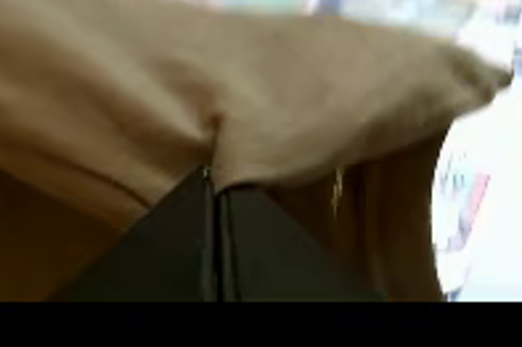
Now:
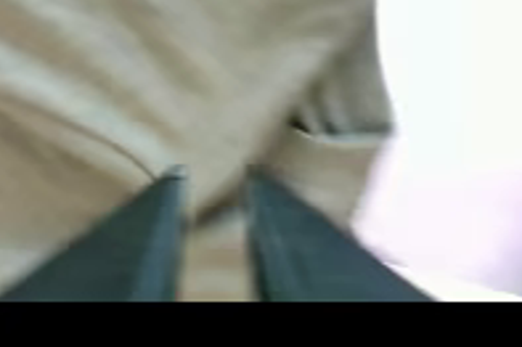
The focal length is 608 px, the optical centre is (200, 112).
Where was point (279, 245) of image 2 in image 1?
on the gripper
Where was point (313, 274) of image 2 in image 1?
on the gripper
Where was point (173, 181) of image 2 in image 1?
on the gripper
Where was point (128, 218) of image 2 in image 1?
on the gripper
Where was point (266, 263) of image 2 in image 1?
on the gripper
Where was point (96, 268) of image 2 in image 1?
on the gripper
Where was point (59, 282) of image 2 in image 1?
on the gripper
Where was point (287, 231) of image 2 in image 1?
on the gripper
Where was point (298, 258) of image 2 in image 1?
on the gripper
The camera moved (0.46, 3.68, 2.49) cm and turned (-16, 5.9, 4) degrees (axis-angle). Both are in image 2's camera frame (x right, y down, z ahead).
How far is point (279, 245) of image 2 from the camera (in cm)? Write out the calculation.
Match in image 1: it moves with the camera, so can't triangulate
Depth by eye ≈ 12.3 cm
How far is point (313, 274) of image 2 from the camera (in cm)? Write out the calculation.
Match in image 1: it moves with the camera, so can't triangulate
Depth by eye ≈ 10.6 cm
